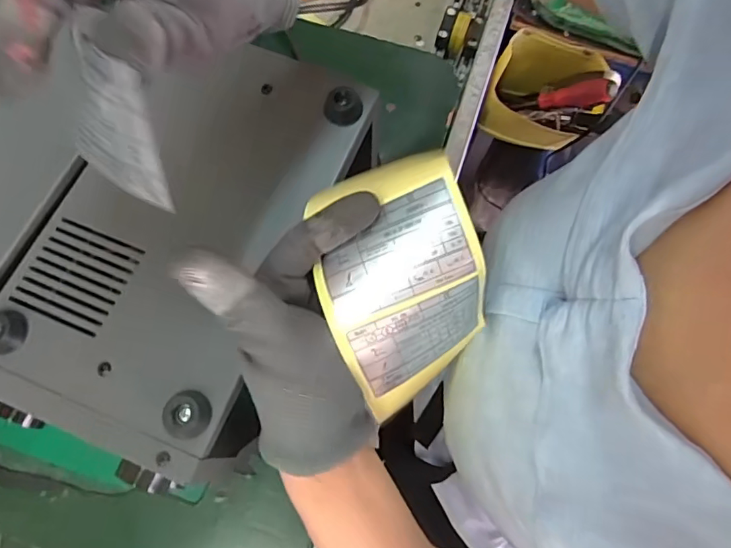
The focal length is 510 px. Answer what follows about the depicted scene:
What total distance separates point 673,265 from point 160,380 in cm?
27.0

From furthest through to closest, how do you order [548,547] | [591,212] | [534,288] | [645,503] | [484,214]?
[484,214] > [534,288] > [591,212] > [548,547] > [645,503]

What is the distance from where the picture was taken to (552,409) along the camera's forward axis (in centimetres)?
25.4

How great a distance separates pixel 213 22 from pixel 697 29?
0.697ft

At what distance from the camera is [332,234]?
0.249m

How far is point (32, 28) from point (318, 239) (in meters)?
0.135

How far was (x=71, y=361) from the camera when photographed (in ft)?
0.947

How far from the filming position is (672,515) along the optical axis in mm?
192

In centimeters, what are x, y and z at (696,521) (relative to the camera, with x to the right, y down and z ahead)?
(12.1, 9.0, 18.5)

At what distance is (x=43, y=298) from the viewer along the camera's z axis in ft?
0.990

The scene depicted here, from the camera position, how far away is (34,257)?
0.311 metres

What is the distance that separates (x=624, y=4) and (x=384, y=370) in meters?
0.238

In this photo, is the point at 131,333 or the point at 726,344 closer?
the point at 726,344

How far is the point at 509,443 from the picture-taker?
274 mm

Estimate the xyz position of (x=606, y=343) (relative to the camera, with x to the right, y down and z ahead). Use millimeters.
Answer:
(108, 31, 228)

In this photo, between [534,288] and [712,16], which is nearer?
[712,16]

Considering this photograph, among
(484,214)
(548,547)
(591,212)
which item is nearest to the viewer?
(548,547)

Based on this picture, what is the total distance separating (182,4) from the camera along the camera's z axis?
193mm

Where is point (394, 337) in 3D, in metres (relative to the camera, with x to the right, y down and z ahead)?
(0.015, 0.033, 0.261)

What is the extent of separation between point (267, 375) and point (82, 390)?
13.1cm

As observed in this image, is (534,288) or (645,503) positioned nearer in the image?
(645,503)

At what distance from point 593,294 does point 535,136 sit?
54.5 centimetres

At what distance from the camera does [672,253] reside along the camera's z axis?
0.228m
